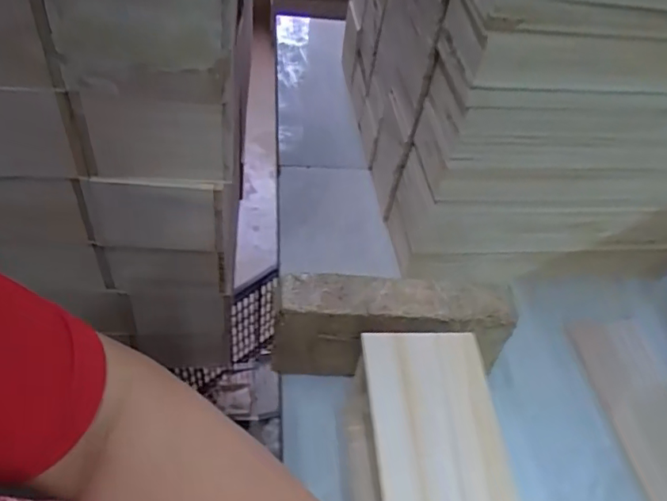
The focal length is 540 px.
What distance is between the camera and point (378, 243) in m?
0.659

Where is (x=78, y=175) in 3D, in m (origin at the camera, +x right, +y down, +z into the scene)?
(-0.225, -0.066, 0.479)

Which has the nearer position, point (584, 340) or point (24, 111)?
point (24, 111)

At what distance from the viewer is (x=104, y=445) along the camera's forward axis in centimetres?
26.4

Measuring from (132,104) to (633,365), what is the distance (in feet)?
1.787

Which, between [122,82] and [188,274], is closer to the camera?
[122,82]

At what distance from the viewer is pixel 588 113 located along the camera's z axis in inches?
16.96

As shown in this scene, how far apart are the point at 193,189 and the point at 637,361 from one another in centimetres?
48.6

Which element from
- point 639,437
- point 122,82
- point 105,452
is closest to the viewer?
point 105,452

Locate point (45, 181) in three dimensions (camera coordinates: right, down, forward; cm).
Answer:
(-25.4, -6.0, 47.9)

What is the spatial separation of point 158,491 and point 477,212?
0.366 meters

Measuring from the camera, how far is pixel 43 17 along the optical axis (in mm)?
378

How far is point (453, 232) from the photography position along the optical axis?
53.4cm

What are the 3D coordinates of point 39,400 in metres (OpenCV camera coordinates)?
(-0.135, 0.069, 0.248)

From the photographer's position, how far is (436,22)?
469 mm

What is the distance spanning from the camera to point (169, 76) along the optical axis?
412 millimetres

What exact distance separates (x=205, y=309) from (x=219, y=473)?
0.418 m

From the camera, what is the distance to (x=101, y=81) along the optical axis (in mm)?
410

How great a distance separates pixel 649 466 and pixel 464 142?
1.145 ft

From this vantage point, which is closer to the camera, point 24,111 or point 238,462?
point 238,462

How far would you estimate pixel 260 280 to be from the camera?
3.649 ft

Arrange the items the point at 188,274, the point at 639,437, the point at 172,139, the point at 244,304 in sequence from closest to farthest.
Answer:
the point at 172,139
the point at 639,437
the point at 188,274
the point at 244,304

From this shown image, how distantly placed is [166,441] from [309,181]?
47.4cm
